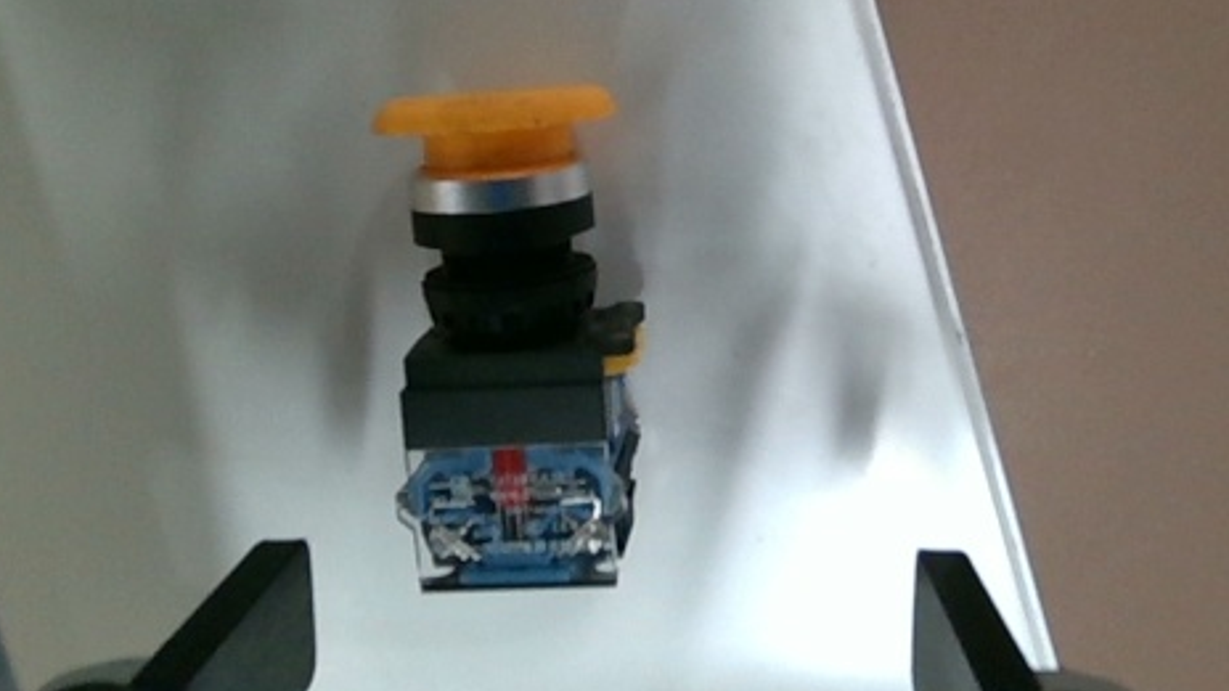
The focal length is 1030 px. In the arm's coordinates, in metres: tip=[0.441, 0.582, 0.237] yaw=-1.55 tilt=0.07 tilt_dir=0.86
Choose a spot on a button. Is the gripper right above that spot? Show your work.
Button: pixel (504, 356)
Where the gripper would land: (626, 555)
Gap right in the picture ≈ -0.019 m
Gap up in the picture ≈ 0.034 m
Picture right, in the arm's axes = (cos(yaw), sin(yaw)) = (cos(-1.55), sin(-1.55)) = (0.021, -1.000)
Picture up, in the arm's axes = (-sin(yaw), cos(yaw)) = (1.000, 0.021)
Move = gap right * picture right + gap up * picture up = -0.019 * (0.021, -1.000) + 0.034 * (1.000, 0.021) = (0.034, 0.020) m
Goal = tip + move = (0.441, 0.582) + (0.034, 0.020) = (0.475, 0.602) m
Length of the move = sqrt(0.034^2 + 0.020^2) = 0.039 m
Lined up (within 0.02 m)? 0.039 >= 0.02, so no
